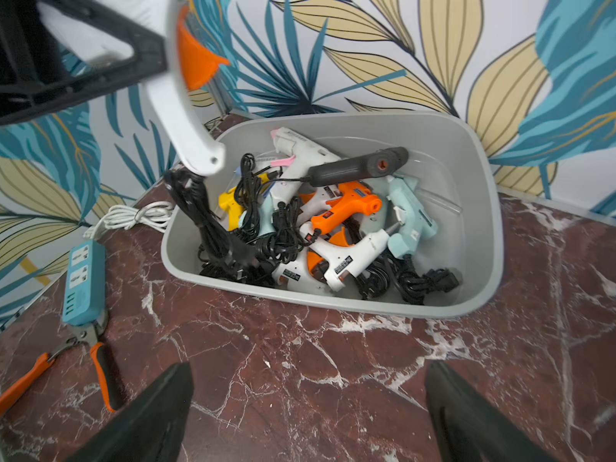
- point x=264, y=61 depth beyond the storage box at x=492, y=207: 25 centimeters
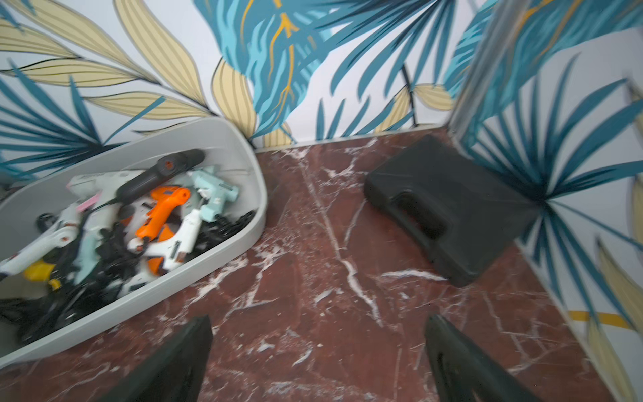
- point x=303, y=205 depth beyond point x=449, y=386: 40 centimeters
